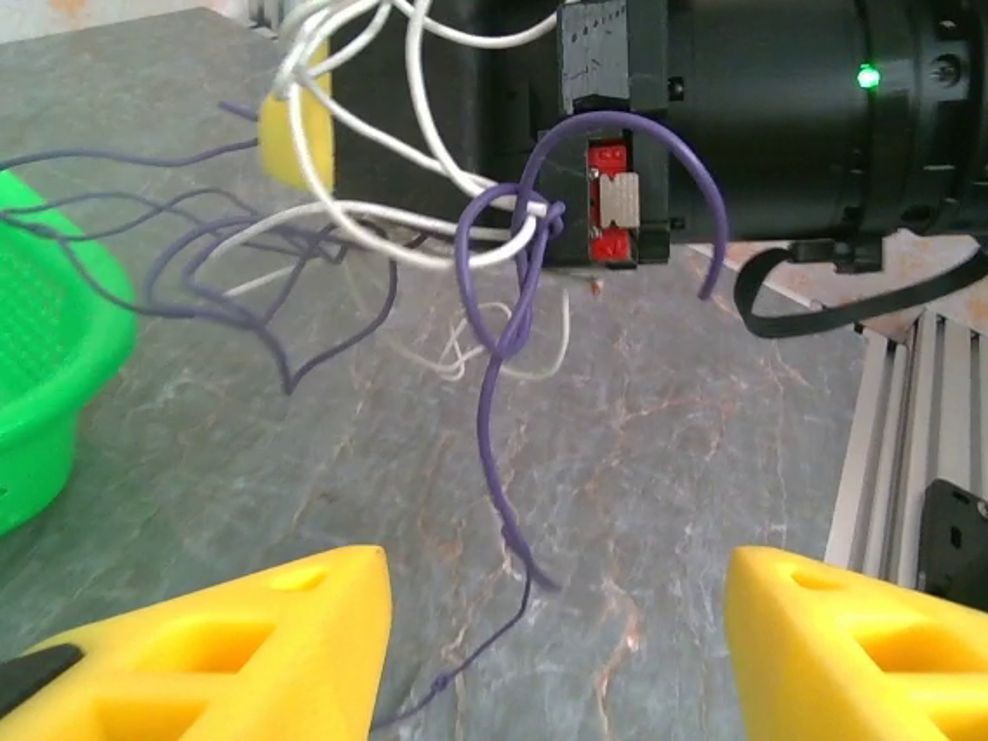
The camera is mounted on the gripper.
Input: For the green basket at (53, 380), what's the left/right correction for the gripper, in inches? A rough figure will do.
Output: Left by 6 in
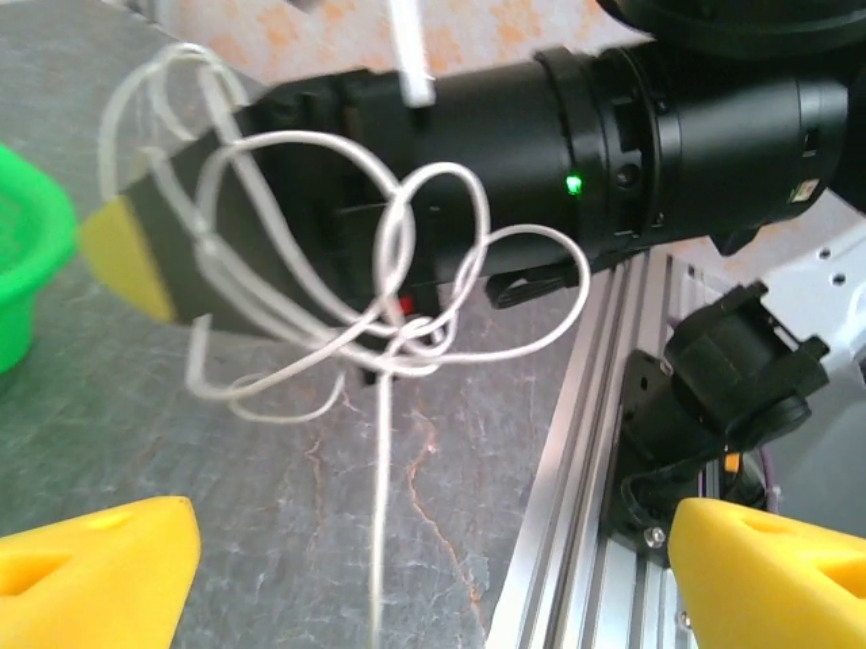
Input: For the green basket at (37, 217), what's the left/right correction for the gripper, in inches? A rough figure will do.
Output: Left by 8 in
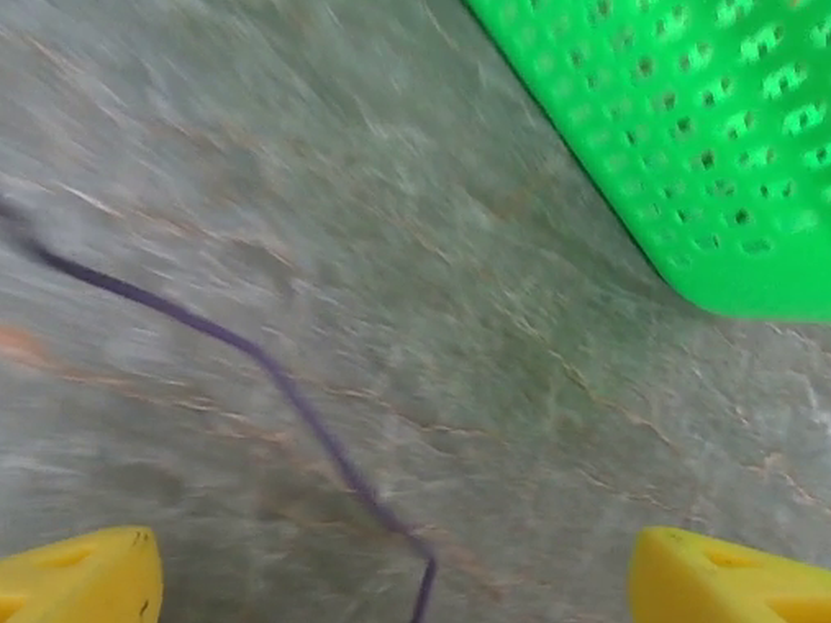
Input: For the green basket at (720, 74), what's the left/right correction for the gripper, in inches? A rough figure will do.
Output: Right by 2 in
